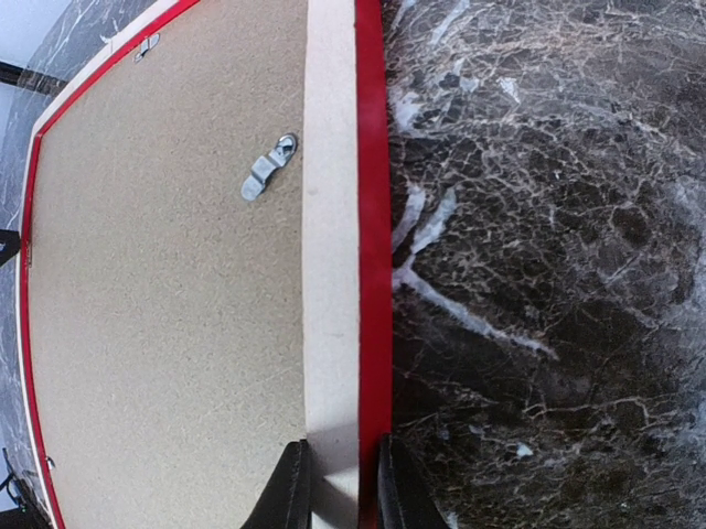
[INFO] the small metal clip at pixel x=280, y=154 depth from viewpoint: 11 centimeters
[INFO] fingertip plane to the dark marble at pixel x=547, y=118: 3 centimeters
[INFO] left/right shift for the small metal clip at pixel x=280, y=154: 2 centimeters left
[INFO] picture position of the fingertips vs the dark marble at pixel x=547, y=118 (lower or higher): lower
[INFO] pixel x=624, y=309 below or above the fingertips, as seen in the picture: above
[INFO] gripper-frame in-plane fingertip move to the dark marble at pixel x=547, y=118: 5 centimeters right; 9 centimeters up
